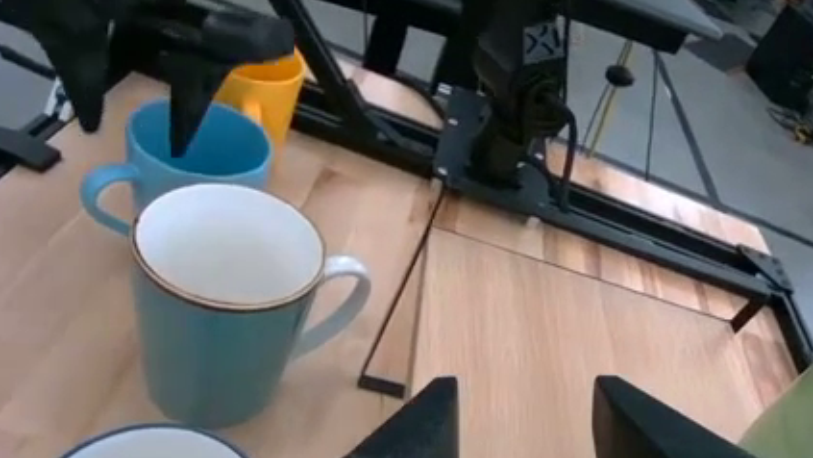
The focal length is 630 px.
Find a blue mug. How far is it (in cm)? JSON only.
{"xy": [229, 154], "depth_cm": 43.8}
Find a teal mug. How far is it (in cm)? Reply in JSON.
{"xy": [233, 270], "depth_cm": 30.8}
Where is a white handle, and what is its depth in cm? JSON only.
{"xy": [344, 266], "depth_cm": 36.5}
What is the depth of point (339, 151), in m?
0.61
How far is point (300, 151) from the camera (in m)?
0.59
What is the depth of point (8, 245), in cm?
40.3
